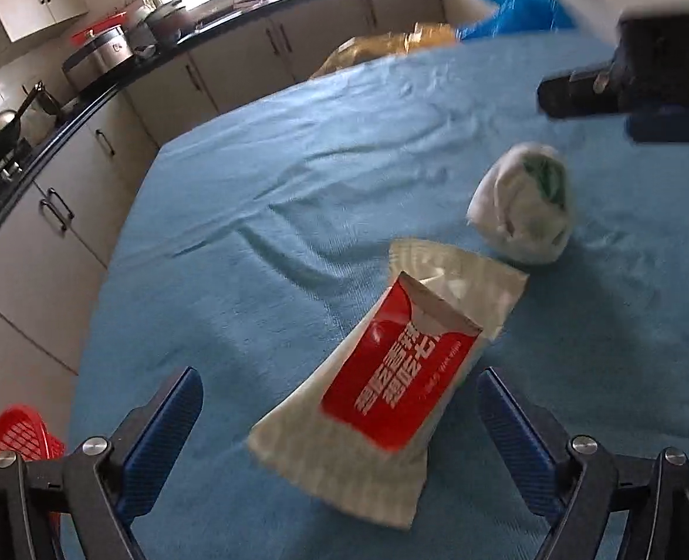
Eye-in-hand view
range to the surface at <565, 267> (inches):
6.7
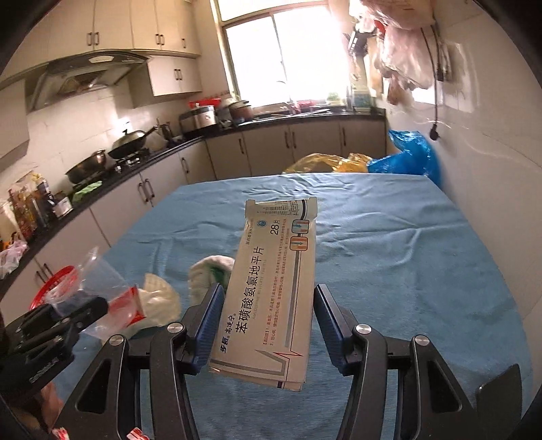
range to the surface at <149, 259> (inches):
12.1
